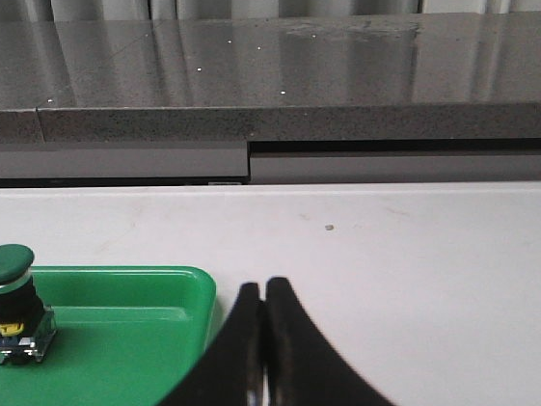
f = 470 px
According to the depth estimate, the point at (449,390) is 31 cm from the camera.
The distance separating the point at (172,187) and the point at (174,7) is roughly 71 cm.
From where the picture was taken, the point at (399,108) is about 50 cm away.
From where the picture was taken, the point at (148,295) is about 38 cm away.
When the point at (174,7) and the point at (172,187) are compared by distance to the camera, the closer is the point at (172,187).
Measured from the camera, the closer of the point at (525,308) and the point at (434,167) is the point at (525,308).
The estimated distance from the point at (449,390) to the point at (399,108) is 29 cm.
